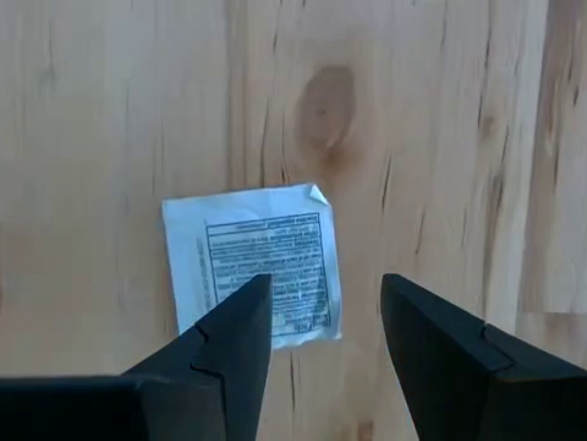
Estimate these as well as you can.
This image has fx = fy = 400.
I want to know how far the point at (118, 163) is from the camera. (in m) Approx. 0.118 meters.
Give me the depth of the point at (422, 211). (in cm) Approx. 12.2 centimeters.
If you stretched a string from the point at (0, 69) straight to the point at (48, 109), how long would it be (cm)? Approx. 1.7 centimeters.
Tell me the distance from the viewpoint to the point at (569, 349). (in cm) Approx. 12.8 centimeters.
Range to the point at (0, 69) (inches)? Approx. 4.5 inches.
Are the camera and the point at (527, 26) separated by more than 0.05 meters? Yes.
